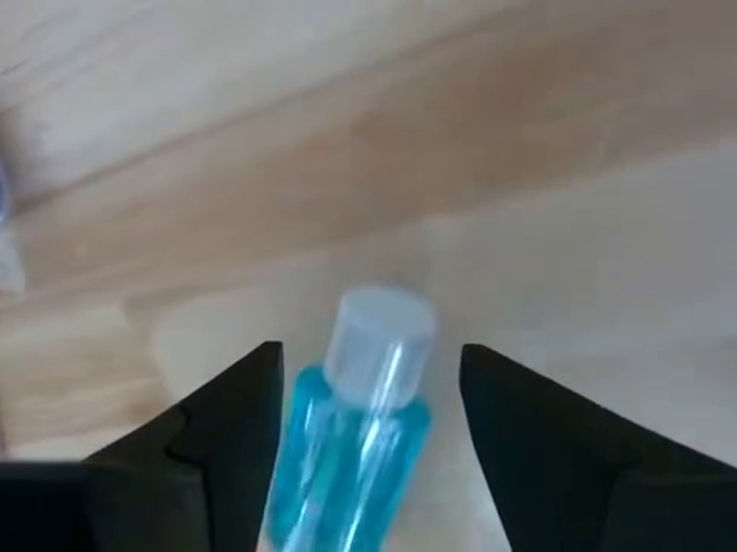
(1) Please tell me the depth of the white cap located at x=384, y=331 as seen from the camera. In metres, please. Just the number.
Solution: 0.116
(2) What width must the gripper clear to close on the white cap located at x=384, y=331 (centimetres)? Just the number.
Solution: 2.3
